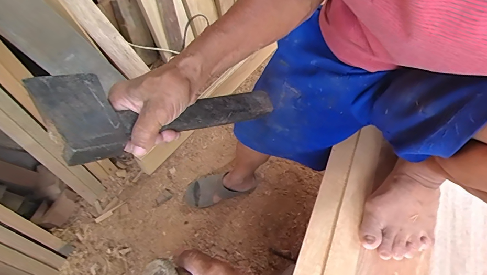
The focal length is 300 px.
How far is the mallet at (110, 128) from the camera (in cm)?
41.0
